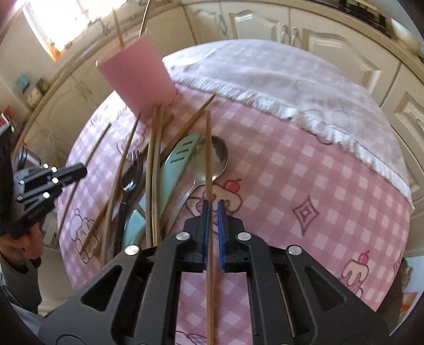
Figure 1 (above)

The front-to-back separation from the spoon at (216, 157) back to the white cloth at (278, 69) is 4.5 cm.
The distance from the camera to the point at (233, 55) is 24.7 cm.
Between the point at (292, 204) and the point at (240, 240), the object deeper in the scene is the point at (292, 204).
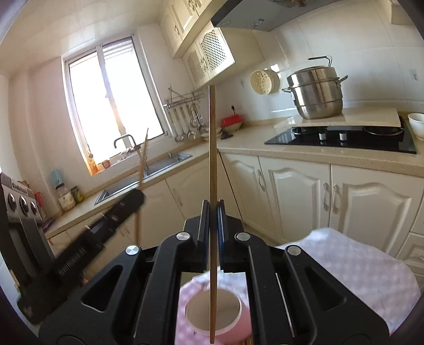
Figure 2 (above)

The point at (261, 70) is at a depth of 112.2 cm.
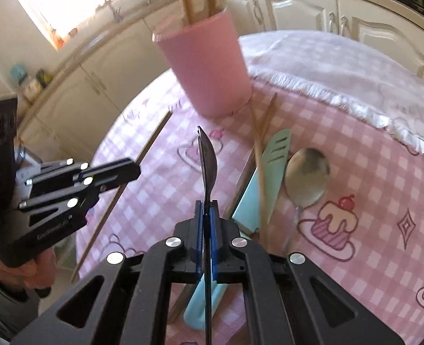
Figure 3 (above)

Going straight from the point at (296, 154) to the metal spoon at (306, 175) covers 2.0 cm.
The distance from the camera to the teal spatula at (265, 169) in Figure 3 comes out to 15.6 cm.
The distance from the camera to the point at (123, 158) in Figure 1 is 18.4 cm.
